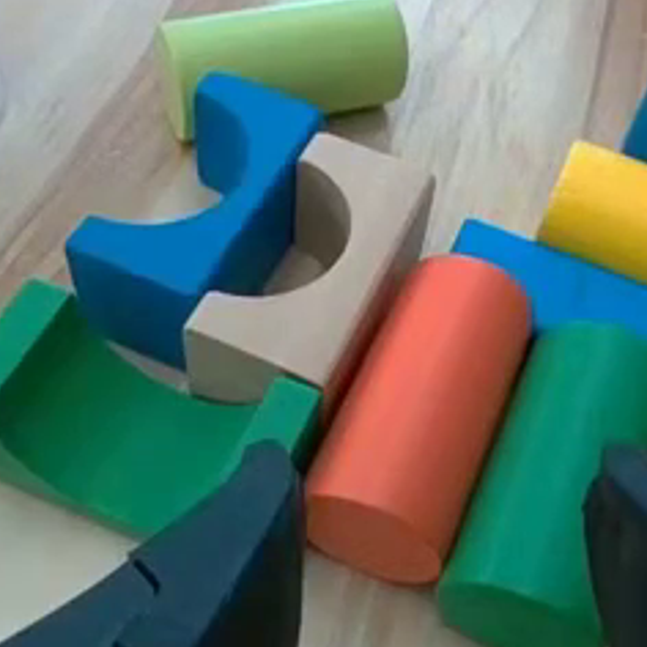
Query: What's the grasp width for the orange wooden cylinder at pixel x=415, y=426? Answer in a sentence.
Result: My estimate is 0.027 metres.
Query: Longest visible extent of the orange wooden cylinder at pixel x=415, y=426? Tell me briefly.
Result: Approximately 0.063 metres.
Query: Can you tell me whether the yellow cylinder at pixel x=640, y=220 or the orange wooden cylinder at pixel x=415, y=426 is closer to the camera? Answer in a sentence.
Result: Pretty sure it's the orange wooden cylinder.
